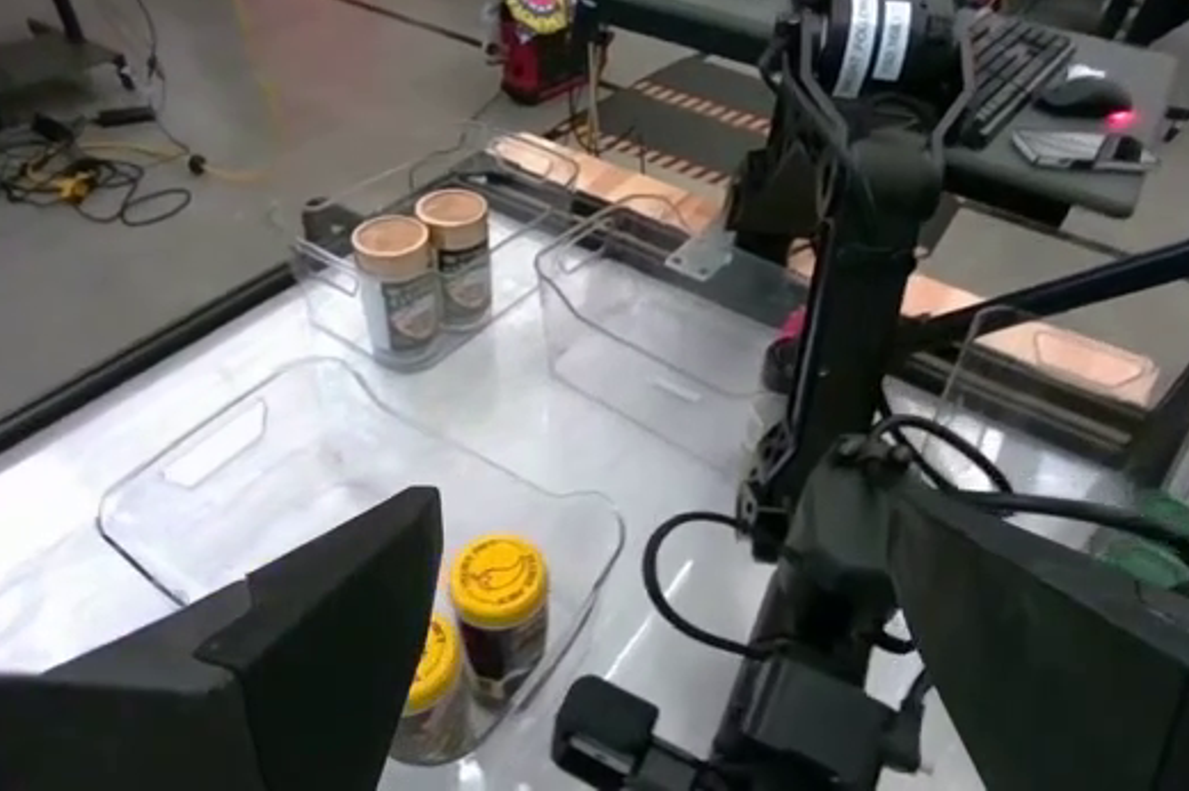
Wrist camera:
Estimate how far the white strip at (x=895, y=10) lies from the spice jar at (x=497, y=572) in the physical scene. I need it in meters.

0.337

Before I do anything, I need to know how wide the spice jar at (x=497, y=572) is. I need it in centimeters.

4.5

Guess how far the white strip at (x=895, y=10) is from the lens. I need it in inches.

14.1

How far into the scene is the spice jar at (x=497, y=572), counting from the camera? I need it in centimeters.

36.8

